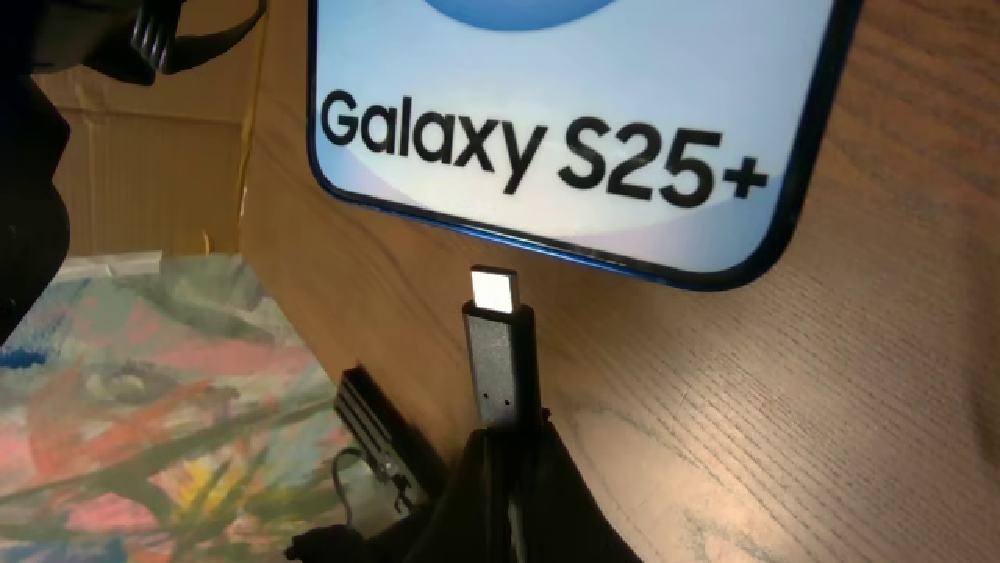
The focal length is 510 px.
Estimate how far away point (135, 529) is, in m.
1.004
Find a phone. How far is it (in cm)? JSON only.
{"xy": [588, 130], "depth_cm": 6.2}
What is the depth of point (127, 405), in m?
0.830
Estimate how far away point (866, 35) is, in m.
0.230
